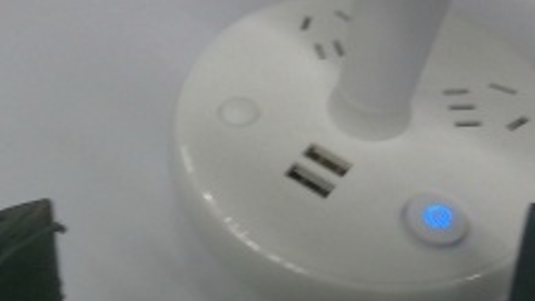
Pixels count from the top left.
Query: Give the depth of the round button at (438, 223) relative to the camera. A rough figure will do. Say it as you would aloud.
Result: Thirteen centimetres.
